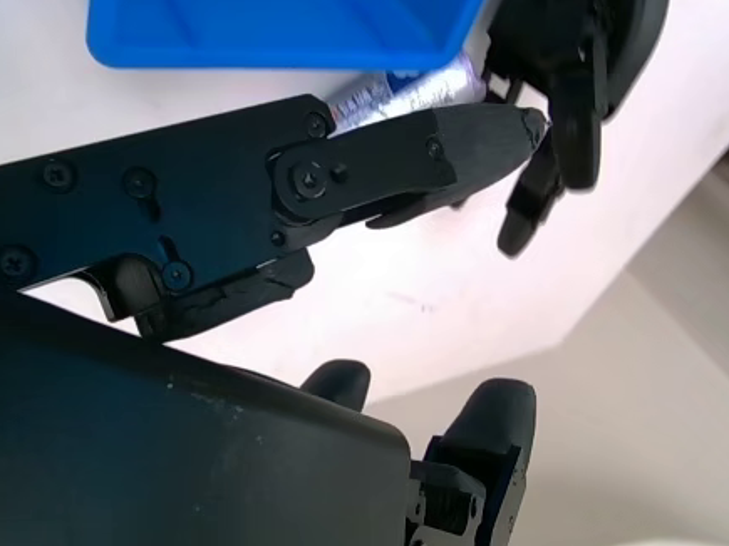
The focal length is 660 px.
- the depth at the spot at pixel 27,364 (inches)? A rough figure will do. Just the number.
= 2
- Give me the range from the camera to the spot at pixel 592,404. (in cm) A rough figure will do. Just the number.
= 111
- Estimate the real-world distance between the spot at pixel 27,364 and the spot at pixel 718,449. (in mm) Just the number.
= 1269
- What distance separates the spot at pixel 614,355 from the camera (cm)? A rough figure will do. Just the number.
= 120
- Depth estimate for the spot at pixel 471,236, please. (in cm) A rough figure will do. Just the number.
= 56
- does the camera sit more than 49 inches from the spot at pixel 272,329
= no
